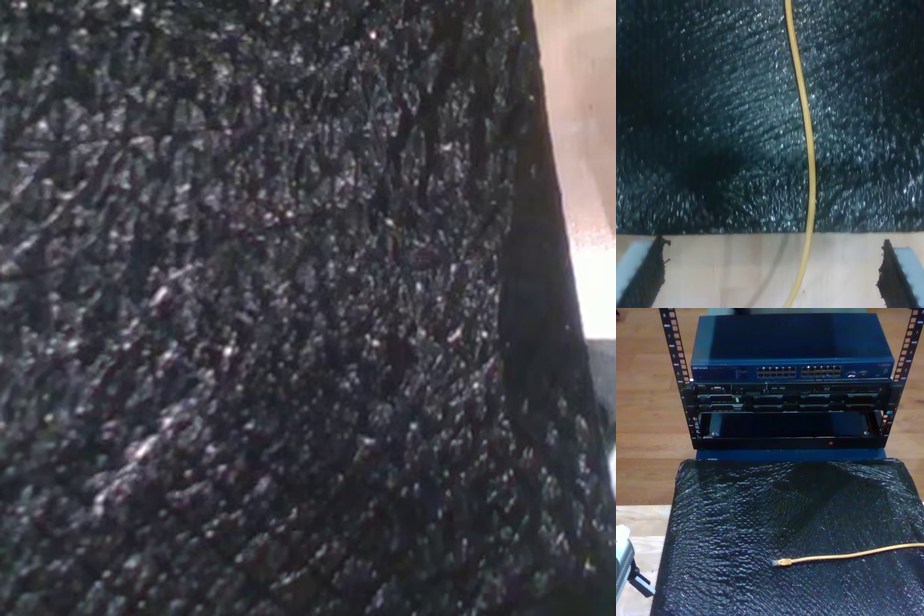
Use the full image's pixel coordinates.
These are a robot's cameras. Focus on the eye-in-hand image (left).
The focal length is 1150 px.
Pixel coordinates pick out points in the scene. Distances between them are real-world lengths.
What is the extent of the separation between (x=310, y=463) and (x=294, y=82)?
3.32 inches

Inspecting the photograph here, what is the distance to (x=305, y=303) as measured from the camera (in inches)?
9.27

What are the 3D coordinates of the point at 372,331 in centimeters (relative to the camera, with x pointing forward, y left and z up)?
(23.8, -1.3, -0.5)

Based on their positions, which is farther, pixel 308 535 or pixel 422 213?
pixel 422 213

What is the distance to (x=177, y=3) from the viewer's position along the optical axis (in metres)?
0.25

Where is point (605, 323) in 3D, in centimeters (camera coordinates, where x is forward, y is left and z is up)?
(35.4, -9.1, -0.5)

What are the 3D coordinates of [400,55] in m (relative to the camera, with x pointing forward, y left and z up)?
(0.263, -0.021, 0.057)

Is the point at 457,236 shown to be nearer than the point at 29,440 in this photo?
No

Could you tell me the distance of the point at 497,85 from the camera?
27.1cm

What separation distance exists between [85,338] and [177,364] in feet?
0.06

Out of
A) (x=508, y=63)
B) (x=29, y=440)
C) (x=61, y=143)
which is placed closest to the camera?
(x=29, y=440)

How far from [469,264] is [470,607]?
0.233ft

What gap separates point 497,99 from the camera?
0.883 feet

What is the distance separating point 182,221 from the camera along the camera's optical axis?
23.4 cm

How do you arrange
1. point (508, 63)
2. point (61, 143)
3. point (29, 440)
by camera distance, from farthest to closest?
point (508, 63) > point (61, 143) > point (29, 440)

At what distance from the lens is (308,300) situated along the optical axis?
0.774ft

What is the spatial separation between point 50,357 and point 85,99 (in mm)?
56

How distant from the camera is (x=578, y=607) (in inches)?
9.29

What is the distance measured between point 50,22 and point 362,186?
0.07 m

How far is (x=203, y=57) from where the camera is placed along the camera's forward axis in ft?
0.82

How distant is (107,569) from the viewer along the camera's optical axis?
0.21 m

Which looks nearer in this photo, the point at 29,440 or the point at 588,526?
the point at 29,440

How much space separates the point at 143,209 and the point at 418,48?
78 mm
